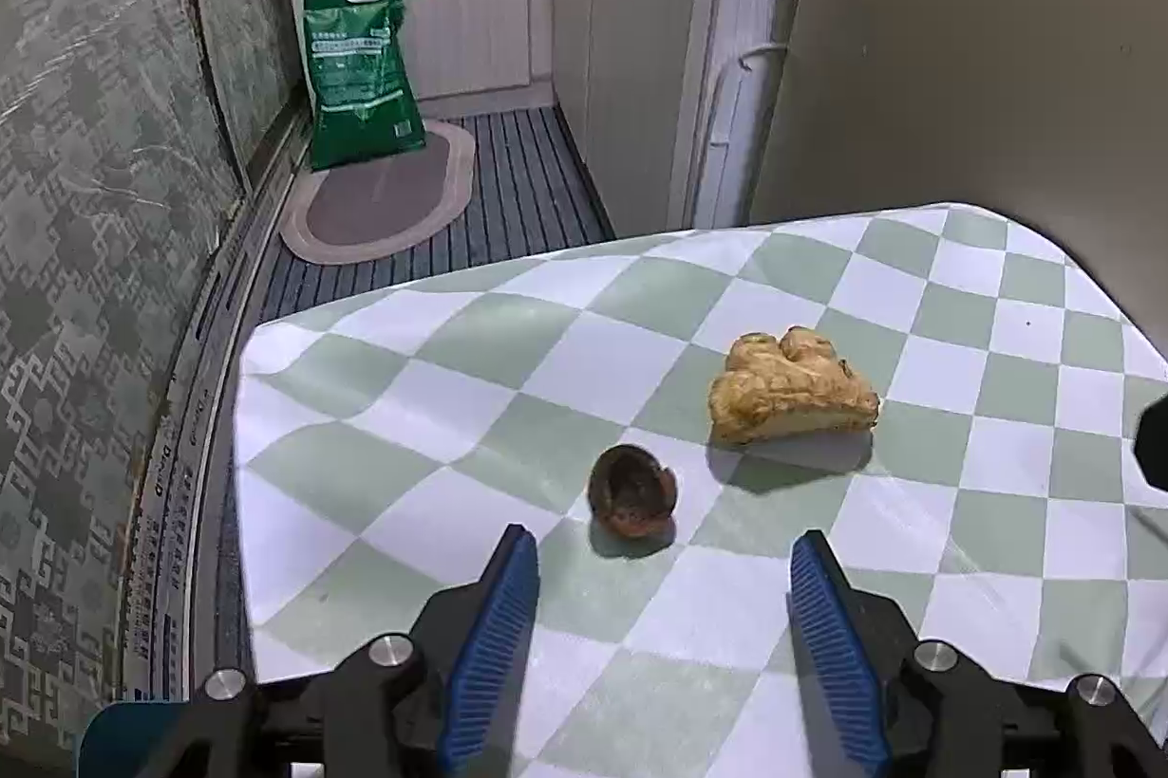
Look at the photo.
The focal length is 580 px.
To pass between the dark brown hollow shell and the green sack without going around either, which side of the green sack should the fingers skim past, left or right?
Answer: right
Drawing a vertical divider line midway between the dark brown hollow shell and the green sack, which side of it is the dark brown hollow shell on, right or left?
Answer: right
